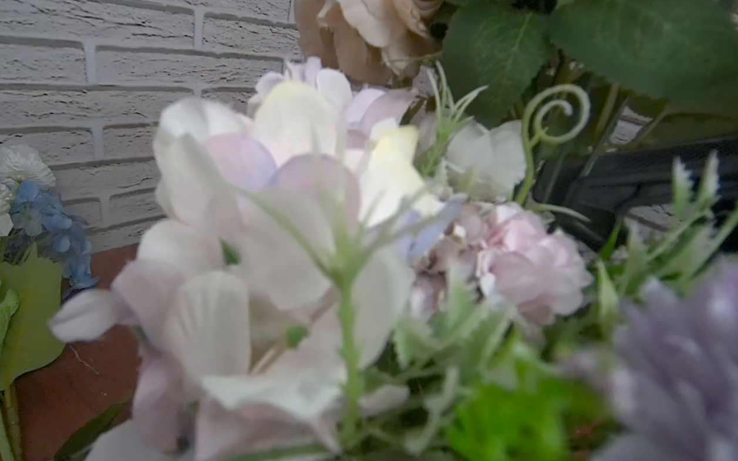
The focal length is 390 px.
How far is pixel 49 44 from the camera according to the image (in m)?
0.397

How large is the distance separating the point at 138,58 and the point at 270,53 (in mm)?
210

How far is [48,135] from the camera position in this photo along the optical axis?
427 millimetres

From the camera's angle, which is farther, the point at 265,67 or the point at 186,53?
the point at 265,67

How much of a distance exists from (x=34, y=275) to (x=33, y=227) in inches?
2.62

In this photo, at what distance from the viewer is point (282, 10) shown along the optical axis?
2.007ft

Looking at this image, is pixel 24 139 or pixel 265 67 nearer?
pixel 24 139

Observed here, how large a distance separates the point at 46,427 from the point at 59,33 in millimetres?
391

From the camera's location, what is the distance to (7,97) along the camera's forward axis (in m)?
0.384

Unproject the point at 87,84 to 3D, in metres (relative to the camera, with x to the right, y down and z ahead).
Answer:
(-0.346, -0.169, 0.441)

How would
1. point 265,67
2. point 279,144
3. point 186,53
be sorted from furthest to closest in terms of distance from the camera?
point 265,67 > point 186,53 > point 279,144

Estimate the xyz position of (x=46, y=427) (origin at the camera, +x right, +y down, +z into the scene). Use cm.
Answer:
(-28.2, 16.1, 29.4)

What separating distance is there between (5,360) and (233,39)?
47.6 cm

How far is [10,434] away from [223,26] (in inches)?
20.37

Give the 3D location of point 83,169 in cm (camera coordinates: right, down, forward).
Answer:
(-37.9, -7.7, 47.2)

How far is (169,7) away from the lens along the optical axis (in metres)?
0.482

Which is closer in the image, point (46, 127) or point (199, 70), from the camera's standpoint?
point (46, 127)

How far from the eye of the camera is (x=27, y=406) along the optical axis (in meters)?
0.302

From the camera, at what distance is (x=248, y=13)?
0.571 metres

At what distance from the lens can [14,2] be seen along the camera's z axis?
1.186ft

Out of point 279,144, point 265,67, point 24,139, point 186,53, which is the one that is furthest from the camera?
point 265,67

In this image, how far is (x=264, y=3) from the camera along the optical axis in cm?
58.5

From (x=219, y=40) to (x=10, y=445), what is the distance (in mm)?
511
